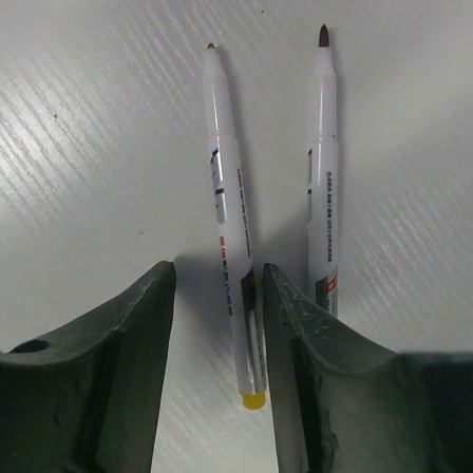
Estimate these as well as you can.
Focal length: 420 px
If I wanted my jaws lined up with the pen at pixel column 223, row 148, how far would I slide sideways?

Left 0.2 inches

